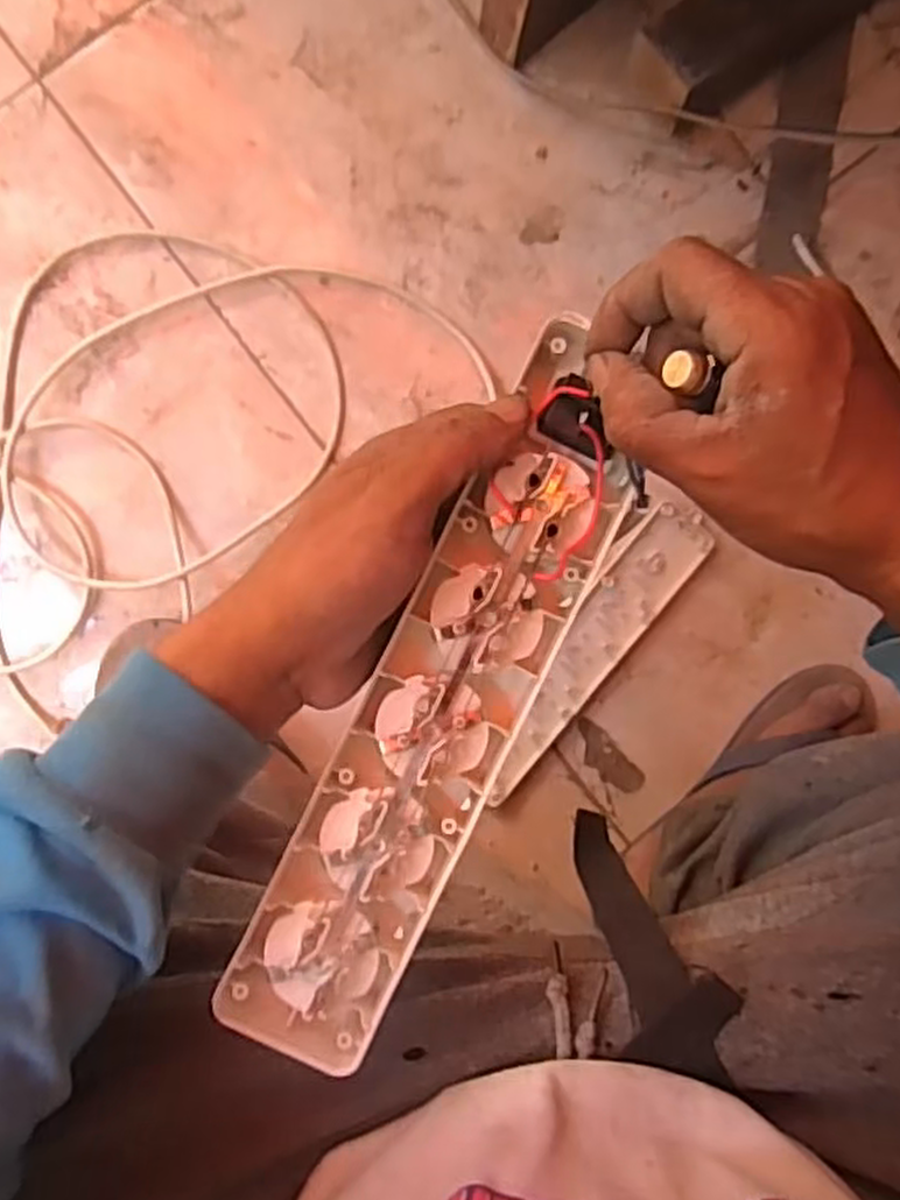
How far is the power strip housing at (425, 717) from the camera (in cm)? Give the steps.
Opposite edges: (594, 433), (290, 1059)
True size ~ 25.2 cm
Size in pixels = sqrt((594 - 290)**2 + (1059 - 433)**2) = 696 px
Focal length ~ 900 px
Depth = focal length * true size / size in pixels = 900 * 25.2 / 696 = 32.6 cm
